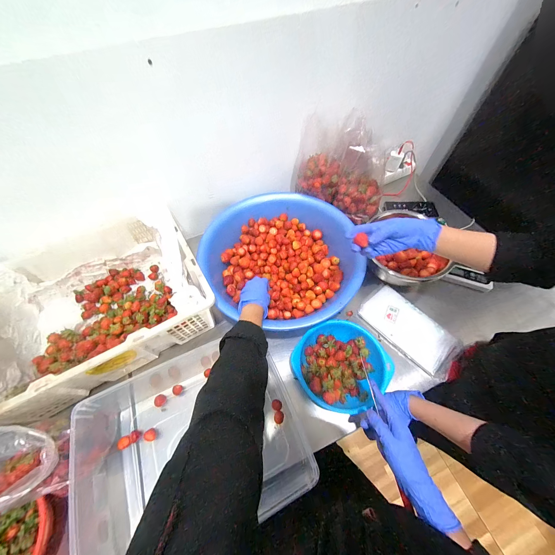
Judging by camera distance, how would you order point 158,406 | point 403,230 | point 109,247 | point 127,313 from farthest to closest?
1. point 109,247
2. point 127,313
3. point 158,406
4. point 403,230

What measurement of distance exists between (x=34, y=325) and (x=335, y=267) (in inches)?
31.43

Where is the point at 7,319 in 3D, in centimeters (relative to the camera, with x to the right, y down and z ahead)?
(-64.3, 10.0, 56.7)

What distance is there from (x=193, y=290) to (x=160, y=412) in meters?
0.28

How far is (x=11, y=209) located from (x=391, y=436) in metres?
0.91

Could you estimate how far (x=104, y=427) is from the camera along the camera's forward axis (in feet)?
1.60

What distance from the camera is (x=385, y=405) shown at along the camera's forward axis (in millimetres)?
404

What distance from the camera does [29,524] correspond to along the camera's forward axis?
41.4 cm

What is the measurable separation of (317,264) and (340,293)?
11.3 cm

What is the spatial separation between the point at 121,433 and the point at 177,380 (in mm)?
141

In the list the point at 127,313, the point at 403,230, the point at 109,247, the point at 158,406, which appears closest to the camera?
the point at 403,230

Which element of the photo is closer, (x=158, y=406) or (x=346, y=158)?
(x=158, y=406)

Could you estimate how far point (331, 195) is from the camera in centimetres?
67.6

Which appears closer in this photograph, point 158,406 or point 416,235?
point 416,235

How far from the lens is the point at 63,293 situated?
0.64 m

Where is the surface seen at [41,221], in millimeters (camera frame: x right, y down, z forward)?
(-571, -136, 575)

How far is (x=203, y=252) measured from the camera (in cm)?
61.2

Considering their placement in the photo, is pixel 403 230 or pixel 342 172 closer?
pixel 403 230

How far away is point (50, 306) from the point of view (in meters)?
0.65

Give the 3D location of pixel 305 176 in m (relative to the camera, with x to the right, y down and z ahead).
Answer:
(0.077, -0.280, 0.658)

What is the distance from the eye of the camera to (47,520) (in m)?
0.41

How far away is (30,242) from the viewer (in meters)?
0.57

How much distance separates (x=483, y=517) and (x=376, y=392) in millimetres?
1154
